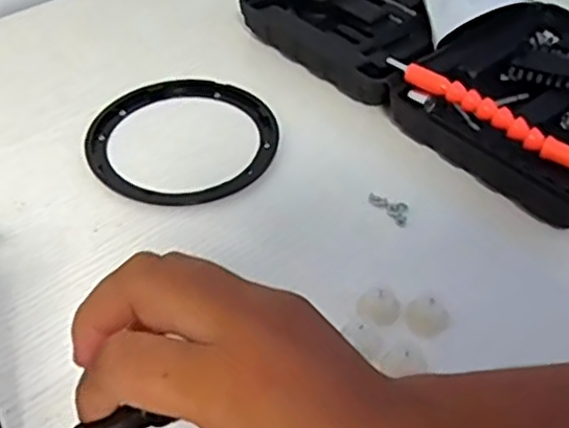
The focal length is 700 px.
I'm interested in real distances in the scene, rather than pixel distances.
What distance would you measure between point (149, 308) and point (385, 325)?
0.670 ft

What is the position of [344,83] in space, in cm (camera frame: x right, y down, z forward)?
(4.8, -10.3, 54.6)

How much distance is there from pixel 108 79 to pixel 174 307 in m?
0.40

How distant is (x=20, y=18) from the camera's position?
65.2 cm

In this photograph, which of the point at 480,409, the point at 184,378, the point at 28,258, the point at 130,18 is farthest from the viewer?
the point at 130,18

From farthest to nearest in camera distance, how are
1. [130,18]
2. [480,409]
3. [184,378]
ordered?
1. [130,18]
2. [480,409]
3. [184,378]

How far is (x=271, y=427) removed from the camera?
21.3cm

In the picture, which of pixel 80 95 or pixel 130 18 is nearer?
pixel 80 95

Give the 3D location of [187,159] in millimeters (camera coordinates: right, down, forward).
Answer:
(-68, -38, 497)

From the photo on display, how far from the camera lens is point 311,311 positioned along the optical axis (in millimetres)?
261

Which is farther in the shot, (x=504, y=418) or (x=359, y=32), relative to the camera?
(x=359, y=32)

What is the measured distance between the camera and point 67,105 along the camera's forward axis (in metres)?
0.55

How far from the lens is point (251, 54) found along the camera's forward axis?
606 mm

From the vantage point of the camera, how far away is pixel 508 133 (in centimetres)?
47.3

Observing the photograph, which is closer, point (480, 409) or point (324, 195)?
point (480, 409)

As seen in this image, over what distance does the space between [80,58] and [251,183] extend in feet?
0.72

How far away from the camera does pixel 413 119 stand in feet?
1.63

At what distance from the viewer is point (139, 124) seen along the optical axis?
525 millimetres

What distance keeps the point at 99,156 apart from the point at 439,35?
0.29m

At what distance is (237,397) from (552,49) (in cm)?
47.3

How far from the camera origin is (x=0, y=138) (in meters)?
0.52

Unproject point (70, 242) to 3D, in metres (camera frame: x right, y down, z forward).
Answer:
(-0.133, 0.018, 0.444)

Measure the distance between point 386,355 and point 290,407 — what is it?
17.6 cm
